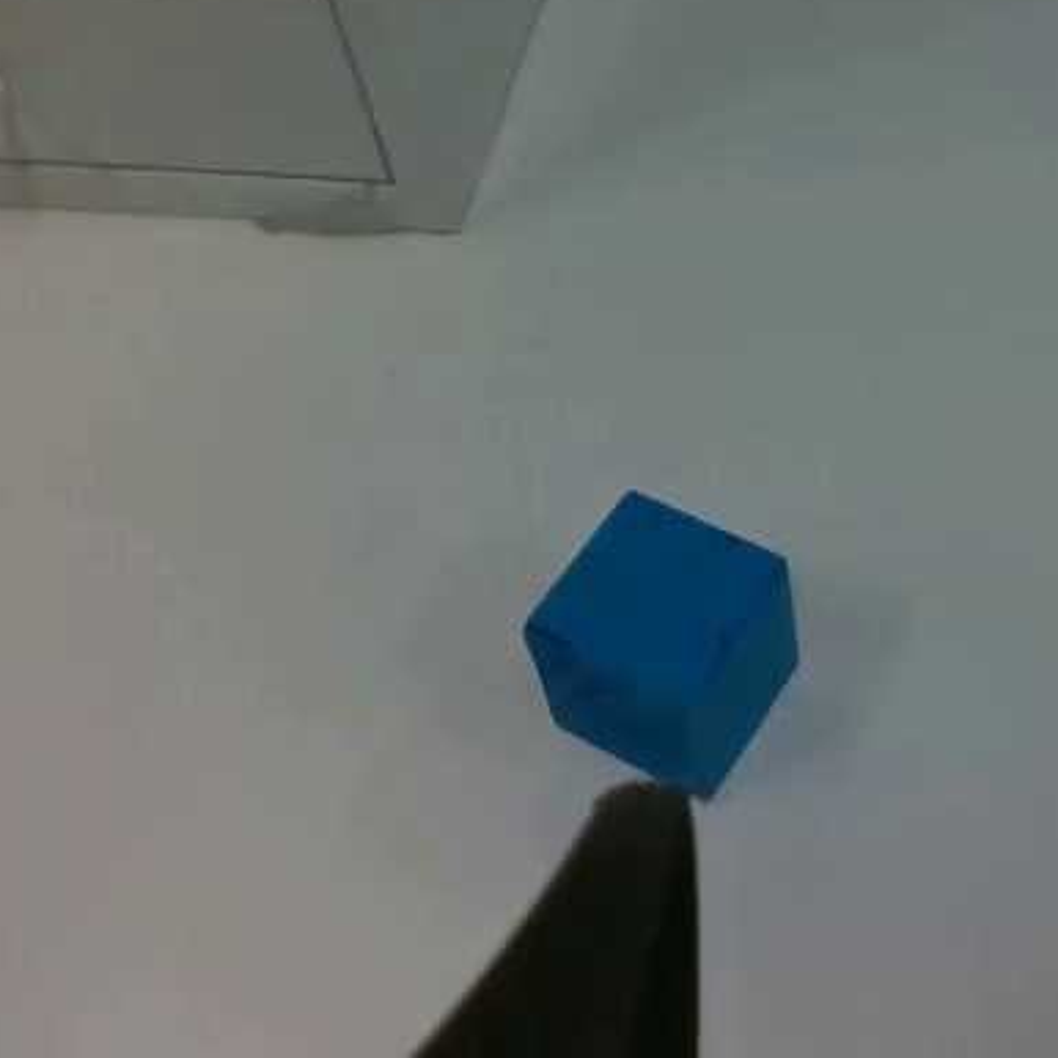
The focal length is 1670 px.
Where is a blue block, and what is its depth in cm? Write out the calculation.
Position in the image: (663, 633)
Opposite edges: (558, 582), (774, 697)
Size in pixels = √((774 - 558)² + (697 - 582)²) = 245 px
Real size ≈ 6.6 cm
Distance from the camera = focal length × real size / size in pixels = 1670 × 6.6 / 245 = 45.0 cm
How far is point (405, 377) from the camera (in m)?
0.538
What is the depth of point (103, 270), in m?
0.580
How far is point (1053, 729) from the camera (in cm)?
43.7
